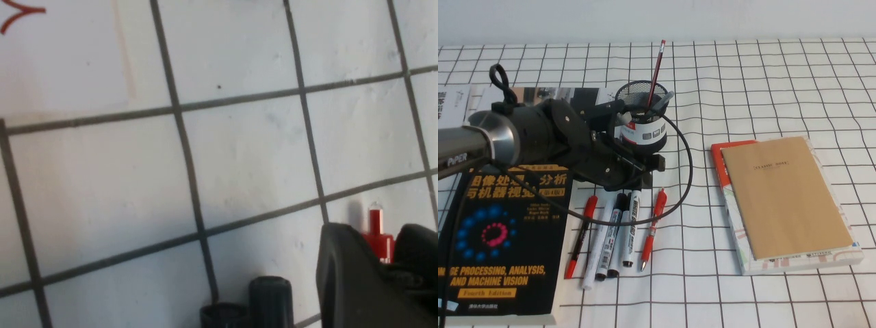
the camera and the surface at (436, 271) less than 6 centimeters apart?
no
Let me know the depth of the surface at (430, 239). (Unit: cm)
The surface at (430, 239) has a depth from the camera of 10.3 centimeters.
Depth to the surface at (383, 273), please. (Unit: cm)
The surface at (383, 273) sits 8.3 centimeters from the camera.
Could you check which is nearer to the camera, the surface at (435, 212) or the surface at (184, 184)?
Between the surface at (184, 184) and the surface at (435, 212), the nearer to the camera turns out to be the surface at (184, 184).
how far away is the surface at (383, 273) from the surface at (435, 212)
(Unit: cm)
The distance separating the surface at (435, 212) and the surface at (383, 273) is roughly 10.3 centimeters.
How far does the surface at (184, 184) sit from the surface at (430, 239)? (Unit: cm)
The real-world distance between the surface at (430, 239) and the surface at (184, 184) is approximately 6.7 centimeters.
